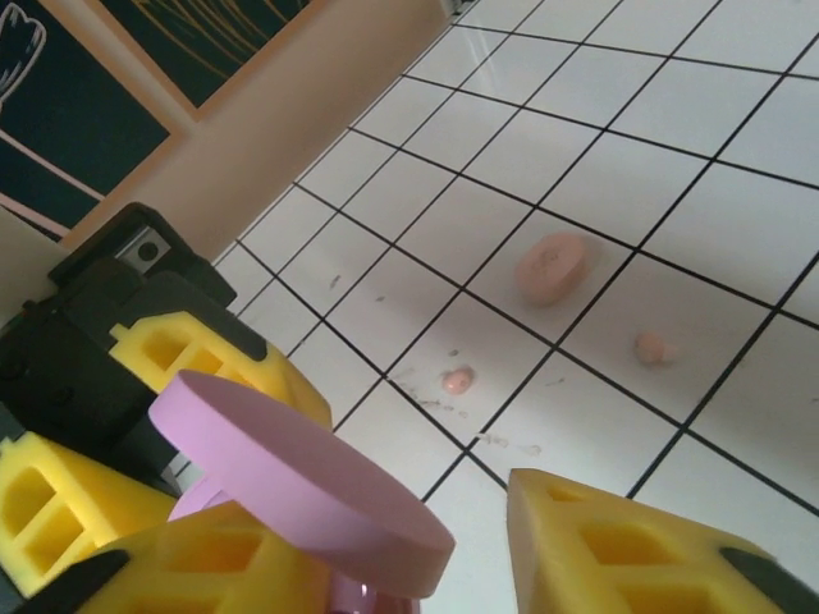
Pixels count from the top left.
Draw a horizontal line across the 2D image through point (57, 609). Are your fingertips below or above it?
above
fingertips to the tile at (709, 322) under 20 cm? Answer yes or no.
no
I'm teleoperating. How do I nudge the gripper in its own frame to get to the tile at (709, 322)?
19.8 cm right, 8.4 cm down, 23.0 cm forward
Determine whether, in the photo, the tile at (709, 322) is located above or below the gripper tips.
above
